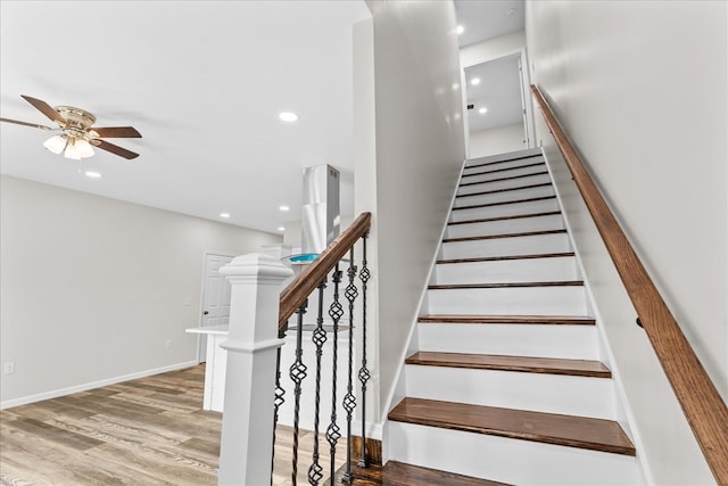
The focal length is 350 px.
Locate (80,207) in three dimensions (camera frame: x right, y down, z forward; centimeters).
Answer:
(-375, -47, 467)

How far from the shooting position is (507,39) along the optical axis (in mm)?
5324

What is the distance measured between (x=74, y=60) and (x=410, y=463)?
2.74 m

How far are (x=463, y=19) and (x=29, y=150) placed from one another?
5.43 m

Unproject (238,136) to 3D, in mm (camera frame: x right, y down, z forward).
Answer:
(-1100, -936, 3094)

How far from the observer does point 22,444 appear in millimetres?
2953

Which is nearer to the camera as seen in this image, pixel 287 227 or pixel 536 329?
pixel 536 329

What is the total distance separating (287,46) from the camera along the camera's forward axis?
1.97 metres

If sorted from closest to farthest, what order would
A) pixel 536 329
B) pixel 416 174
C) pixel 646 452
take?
pixel 646 452, pixel 536 329, pixel 416 174

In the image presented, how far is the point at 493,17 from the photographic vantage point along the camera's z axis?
502 centimetres

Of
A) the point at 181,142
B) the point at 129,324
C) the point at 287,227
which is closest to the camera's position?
the point at 181,142

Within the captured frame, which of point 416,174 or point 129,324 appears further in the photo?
point 129,324

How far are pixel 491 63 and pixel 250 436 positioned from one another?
6.18 meters

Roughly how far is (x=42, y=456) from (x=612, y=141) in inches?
165

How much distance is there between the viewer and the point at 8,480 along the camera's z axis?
2387mm

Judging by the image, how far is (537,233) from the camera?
2.32 m

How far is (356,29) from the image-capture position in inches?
69.5

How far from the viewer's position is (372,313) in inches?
59.5

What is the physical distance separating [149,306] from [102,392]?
1282 millimetres

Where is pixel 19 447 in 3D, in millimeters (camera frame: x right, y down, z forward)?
(-2814, 1675, 2891)

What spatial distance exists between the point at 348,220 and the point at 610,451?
5.43 m

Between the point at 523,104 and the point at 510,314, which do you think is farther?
the point at 523,104

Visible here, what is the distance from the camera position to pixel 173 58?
2.04 metres
